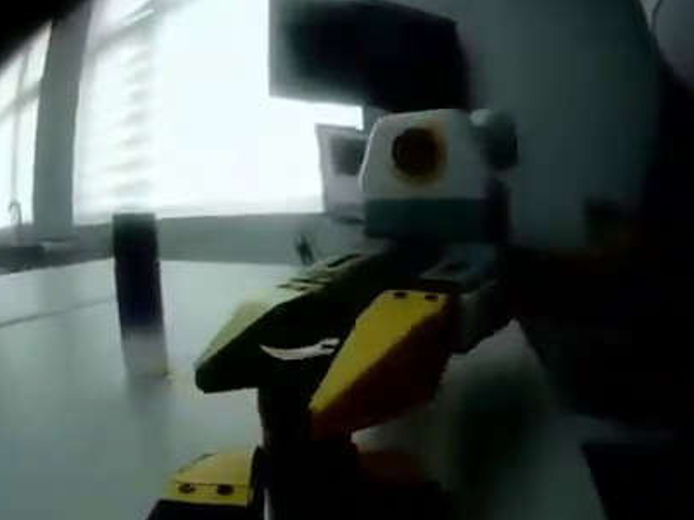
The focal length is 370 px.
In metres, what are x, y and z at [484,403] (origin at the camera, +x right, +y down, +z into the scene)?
(0.094, 0.091, 0.217)

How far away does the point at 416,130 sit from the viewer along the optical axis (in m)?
0.173

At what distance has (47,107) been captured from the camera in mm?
1814

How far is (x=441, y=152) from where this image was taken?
0.169m

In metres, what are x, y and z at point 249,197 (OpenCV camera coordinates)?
(-0.379, -0.250, 1.400)

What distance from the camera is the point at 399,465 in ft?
0.288

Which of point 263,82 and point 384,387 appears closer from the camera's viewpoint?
point 384,387

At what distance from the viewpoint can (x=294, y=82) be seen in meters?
0.837

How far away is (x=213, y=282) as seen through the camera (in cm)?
66.0

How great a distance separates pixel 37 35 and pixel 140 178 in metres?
2.265

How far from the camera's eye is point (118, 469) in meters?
0.128

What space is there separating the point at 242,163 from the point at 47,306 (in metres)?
1.085

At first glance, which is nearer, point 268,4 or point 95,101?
point 268,4

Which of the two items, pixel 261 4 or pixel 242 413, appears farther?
pixel 261 4

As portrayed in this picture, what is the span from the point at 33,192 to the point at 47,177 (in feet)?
0.814

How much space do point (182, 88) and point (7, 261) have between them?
1447mm

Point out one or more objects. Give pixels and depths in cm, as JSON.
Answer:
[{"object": "monitor", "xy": [361, 52], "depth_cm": 89.4}, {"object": "cosmetic bottle", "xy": [137, 291], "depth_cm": 22.9}]

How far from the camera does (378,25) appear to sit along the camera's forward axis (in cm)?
90.1
